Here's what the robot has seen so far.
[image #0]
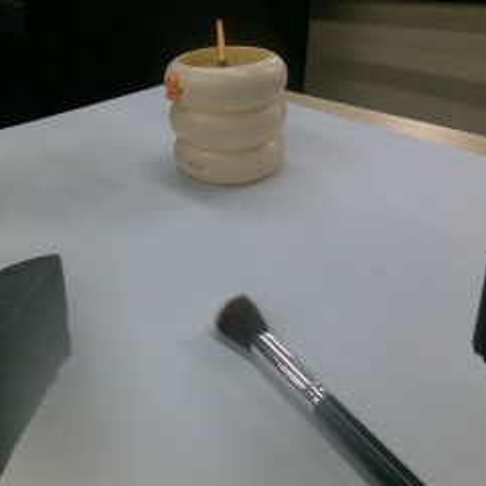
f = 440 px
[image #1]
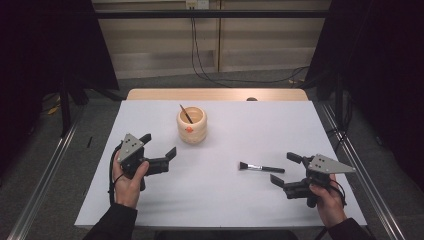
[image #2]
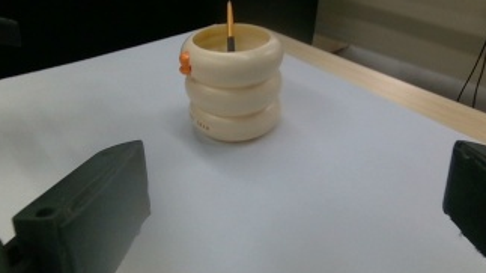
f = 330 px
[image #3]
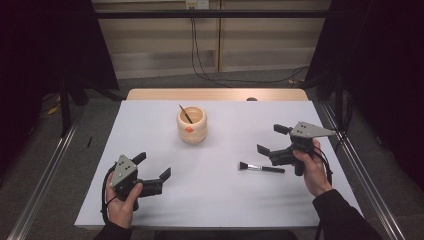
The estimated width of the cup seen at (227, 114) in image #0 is 0.095 m.
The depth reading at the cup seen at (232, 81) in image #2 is 0.299 m.
